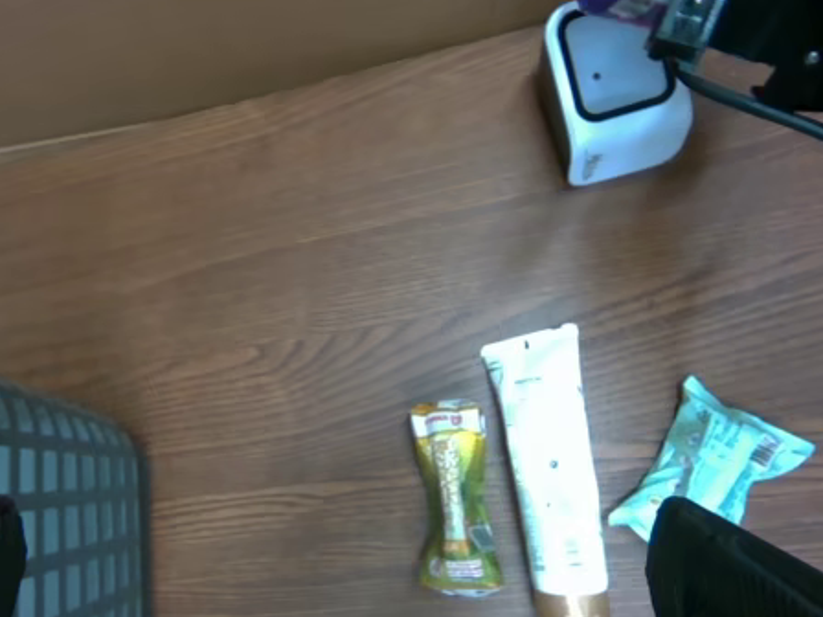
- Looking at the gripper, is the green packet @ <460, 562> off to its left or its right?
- Confirmed: right.
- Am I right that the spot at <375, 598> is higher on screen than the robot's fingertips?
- No.
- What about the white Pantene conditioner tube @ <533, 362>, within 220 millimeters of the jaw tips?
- No
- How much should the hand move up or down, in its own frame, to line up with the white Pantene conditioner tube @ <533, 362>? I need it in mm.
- The gripper should go 156 millimeters down.
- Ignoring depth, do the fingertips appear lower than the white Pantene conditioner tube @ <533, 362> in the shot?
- Yes.
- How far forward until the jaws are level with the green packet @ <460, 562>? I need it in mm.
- Estimated 215 millimeters.
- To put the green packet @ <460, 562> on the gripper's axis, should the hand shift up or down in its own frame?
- It's down.
